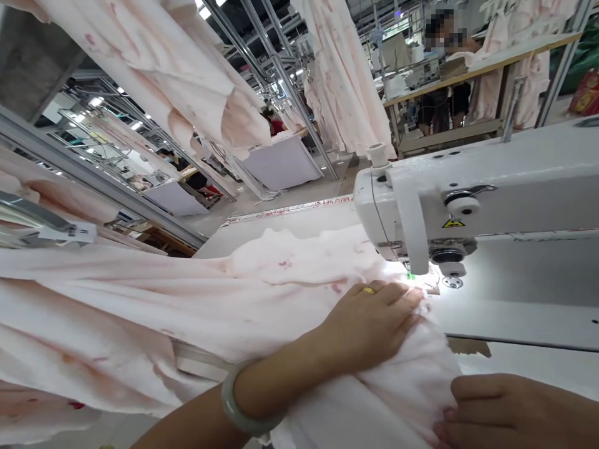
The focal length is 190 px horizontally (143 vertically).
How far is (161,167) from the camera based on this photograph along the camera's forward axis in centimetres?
292.5

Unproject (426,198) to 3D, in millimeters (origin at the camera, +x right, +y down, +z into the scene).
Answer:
(90, -24, 132)

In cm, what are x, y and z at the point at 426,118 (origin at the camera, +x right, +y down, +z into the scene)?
(137.3, -151.3, 200.0)

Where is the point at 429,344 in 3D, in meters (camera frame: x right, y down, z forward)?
(0.139, 0.168, 0.199)

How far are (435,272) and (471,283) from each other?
0.04 meters

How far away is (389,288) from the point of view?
9.16 inches

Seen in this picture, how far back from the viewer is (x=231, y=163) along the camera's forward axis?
2.55 meters

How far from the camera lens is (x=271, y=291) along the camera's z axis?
1.090 ft

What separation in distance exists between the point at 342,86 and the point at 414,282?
4.077ft

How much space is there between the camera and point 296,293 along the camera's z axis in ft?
1.08

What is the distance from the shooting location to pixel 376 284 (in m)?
0.24

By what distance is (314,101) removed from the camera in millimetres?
2182

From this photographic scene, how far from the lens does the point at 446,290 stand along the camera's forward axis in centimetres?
24.6

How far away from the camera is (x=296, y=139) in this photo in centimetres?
211.0
